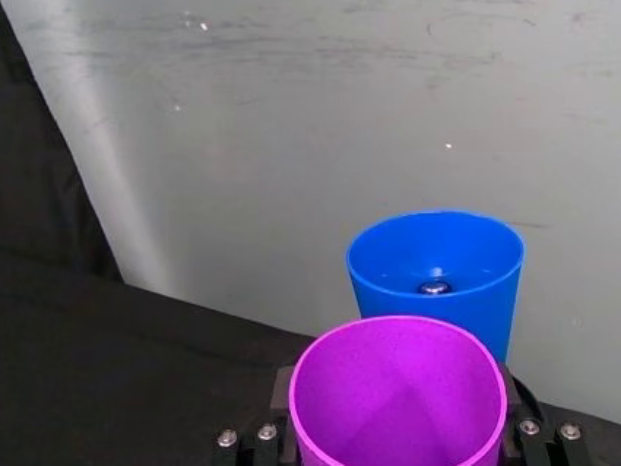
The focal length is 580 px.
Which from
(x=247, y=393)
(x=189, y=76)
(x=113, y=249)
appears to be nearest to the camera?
(x=247, y=393)

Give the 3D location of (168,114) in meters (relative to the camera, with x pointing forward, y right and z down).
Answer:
(0.857, -0.208, -0.176)

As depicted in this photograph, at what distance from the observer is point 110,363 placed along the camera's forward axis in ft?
1.53

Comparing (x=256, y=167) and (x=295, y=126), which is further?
(x=256, y=167)

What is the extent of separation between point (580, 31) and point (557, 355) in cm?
40.6

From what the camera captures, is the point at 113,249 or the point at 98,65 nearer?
the point at 98,65

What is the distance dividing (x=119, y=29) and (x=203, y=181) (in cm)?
24.9

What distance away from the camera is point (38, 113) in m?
0.85

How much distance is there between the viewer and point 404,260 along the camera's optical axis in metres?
0.23

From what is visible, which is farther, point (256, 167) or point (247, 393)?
point (256, 167)

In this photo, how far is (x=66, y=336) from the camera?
0.51 meters

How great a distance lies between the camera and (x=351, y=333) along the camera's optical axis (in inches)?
6.06

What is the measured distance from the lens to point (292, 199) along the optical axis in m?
0.81

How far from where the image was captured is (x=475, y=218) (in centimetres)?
22.1

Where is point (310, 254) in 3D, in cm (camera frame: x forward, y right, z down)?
(85.5, 0.1, 3.2)

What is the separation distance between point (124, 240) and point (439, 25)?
710 millimetres

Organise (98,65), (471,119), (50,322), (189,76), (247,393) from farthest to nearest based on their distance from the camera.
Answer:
(98,65) > (189,76) > (471,119) > (50,322) > (247,393)

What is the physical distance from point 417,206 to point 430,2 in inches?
9.71

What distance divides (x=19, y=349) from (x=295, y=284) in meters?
0.46

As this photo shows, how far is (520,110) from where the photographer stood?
0.57 meters

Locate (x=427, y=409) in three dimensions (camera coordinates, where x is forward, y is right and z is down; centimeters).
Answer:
(16.0, 3.3, 4.9)

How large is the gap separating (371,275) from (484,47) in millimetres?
426

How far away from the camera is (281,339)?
0.45 m
